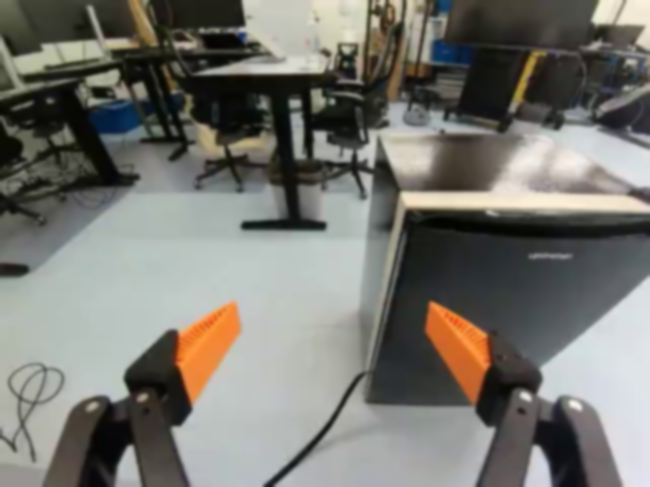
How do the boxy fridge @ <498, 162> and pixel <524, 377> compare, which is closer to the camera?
pixel <524, 377>

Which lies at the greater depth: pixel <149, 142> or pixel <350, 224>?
pixel <149, 142>

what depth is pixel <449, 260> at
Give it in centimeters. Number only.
40

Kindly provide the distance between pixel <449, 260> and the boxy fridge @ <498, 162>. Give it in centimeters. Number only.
27

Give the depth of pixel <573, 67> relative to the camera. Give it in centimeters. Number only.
314

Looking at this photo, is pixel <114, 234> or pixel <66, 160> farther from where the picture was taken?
pixel <66, 160>

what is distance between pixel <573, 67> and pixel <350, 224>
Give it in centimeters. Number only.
417

